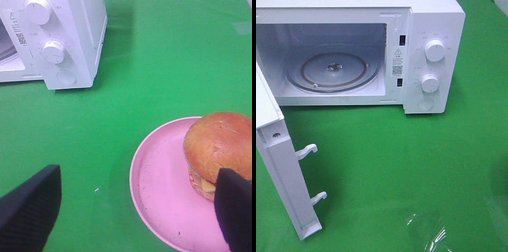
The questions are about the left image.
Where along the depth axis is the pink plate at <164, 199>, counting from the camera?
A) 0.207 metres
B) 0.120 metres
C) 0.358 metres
C
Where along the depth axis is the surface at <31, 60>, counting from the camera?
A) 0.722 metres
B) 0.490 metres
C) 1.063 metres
B
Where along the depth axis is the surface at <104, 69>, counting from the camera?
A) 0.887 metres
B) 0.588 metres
B
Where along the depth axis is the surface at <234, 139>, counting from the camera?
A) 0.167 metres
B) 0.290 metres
B
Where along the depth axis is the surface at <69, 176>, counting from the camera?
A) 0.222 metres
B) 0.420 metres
B
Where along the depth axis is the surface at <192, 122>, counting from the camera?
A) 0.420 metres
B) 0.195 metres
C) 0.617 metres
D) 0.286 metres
A
